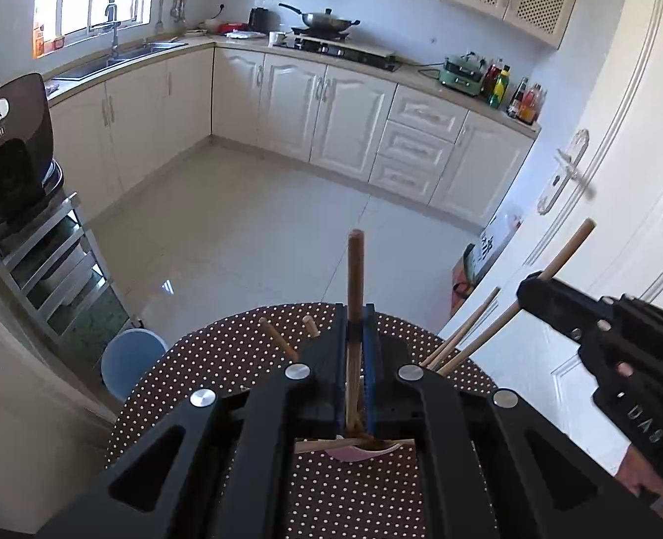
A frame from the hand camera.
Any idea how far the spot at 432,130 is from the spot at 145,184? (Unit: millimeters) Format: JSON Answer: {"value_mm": 1670}
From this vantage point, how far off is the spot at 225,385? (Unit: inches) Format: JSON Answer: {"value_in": 13.5}
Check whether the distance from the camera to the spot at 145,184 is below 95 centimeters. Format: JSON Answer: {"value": false}
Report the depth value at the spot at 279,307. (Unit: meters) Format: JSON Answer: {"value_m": 0.434}
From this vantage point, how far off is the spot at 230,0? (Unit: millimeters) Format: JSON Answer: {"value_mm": 1583}
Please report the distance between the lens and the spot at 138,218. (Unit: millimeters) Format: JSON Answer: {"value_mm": 1373}
